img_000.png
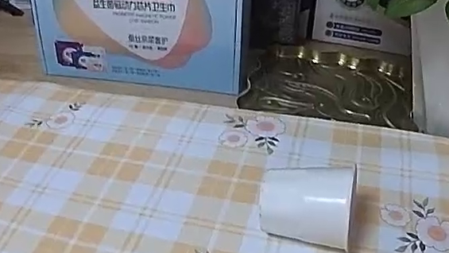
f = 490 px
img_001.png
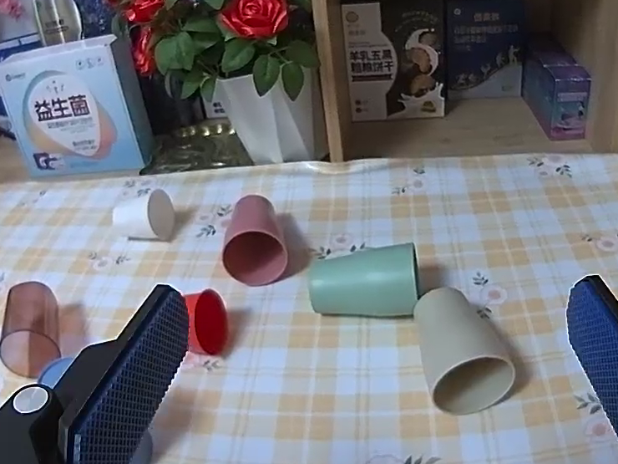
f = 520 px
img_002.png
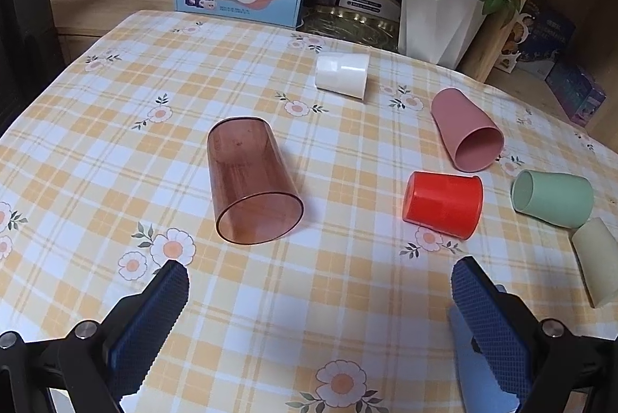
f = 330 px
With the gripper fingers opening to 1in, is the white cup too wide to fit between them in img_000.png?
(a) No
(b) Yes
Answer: (b) Yes
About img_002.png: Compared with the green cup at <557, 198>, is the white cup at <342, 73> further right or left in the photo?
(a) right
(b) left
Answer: (b) left
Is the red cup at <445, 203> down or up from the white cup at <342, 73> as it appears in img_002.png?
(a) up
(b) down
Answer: (b) down
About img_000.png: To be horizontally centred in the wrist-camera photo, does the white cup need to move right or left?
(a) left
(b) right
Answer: (a) left
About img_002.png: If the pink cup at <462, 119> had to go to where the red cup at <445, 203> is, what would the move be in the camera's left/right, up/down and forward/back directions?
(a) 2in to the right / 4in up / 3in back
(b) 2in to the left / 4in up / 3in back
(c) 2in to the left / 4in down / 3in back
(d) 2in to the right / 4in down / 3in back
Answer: (c) 2in to the left / 4in down / 3in back
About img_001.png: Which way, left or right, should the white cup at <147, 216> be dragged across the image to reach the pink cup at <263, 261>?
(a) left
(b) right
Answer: (b) right
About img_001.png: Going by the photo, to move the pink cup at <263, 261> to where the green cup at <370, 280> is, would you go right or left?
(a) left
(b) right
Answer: (b) right
